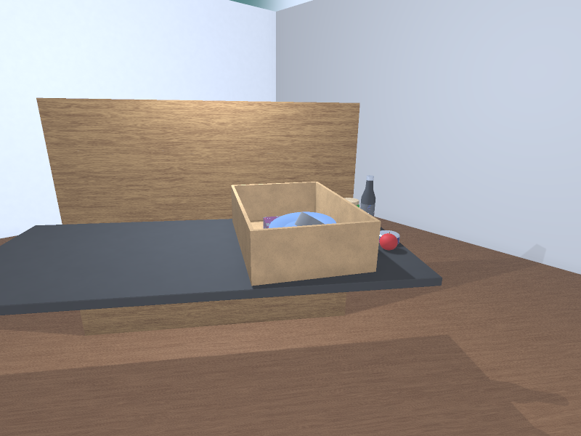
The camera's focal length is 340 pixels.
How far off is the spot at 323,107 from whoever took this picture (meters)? Roughly 1.72 meters from the viewpoint.
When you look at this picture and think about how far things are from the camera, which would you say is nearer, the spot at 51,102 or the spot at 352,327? The spot at 51,102 is closer.
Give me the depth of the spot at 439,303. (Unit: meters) Close to 2.27 meters.
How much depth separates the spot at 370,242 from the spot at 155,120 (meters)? Close to 0.58 meters.
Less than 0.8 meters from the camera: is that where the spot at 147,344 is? No.
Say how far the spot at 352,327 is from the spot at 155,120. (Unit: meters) Just about 1.56 meters.
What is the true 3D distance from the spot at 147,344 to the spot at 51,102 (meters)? Approximately 1.29 meters.
